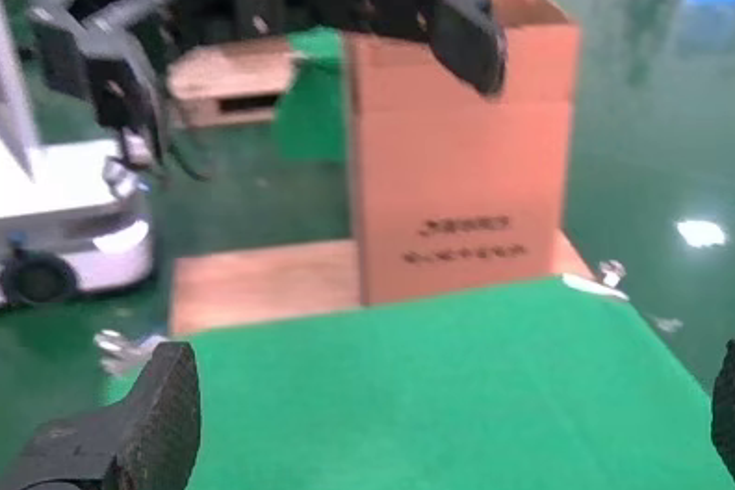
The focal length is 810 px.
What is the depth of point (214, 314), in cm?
225.2
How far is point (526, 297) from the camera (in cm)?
96.5
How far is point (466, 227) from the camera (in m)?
1.643
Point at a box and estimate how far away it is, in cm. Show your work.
Location: (455, 154)
Edges: (349, 148), (568, 140)
Size in the image = sqrt((568 - 349)^2 + (148 - 140)^2) = 219 px
True size ≈ 41.9 cm
Distance from the camera = focal length * true size / size in the image = 810 * 41.9 / 219 = 155.0 cm
